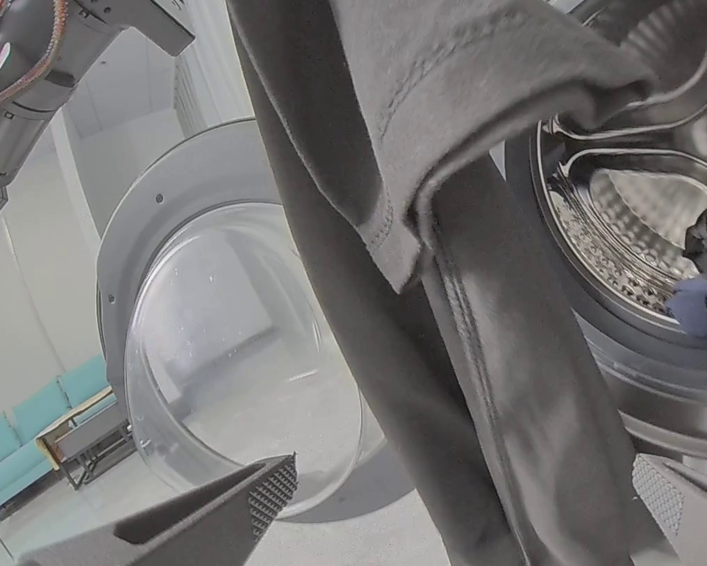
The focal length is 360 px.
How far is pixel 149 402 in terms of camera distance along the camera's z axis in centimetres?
40.6

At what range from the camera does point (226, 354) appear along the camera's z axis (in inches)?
14.97

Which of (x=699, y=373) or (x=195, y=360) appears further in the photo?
(x=195, y=360)

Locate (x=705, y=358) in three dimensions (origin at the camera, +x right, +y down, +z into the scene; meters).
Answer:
(0.278, 0.066, 0.197)

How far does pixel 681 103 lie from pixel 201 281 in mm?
585

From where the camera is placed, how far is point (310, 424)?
0.382m

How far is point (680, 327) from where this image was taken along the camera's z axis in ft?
0.781

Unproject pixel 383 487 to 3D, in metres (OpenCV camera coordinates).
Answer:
(0.024, 0.227, 0.373)

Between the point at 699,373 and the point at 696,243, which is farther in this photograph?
the point at 696,243

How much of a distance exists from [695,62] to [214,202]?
557 mm

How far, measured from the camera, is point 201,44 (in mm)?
1949

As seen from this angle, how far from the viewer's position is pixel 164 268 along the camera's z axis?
362 mm

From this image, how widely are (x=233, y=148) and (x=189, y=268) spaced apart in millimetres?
123

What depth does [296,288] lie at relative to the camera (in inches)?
13.81

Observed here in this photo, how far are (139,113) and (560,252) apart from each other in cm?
441.6

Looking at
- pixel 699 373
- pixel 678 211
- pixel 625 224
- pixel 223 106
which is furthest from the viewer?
pixel 223 106

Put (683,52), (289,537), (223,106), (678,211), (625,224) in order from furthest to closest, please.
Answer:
1. (223,106)
2. (289,537)
3. (625,224)
4. (678,211)
5. (683,52)

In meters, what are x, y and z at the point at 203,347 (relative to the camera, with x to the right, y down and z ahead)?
(-0.159, 0.066, 0.381)

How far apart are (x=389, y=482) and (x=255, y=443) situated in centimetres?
15.5

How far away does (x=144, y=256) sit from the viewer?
0.369 meters

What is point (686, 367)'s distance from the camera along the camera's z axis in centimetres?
20.3

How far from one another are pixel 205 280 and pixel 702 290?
0.488 meters
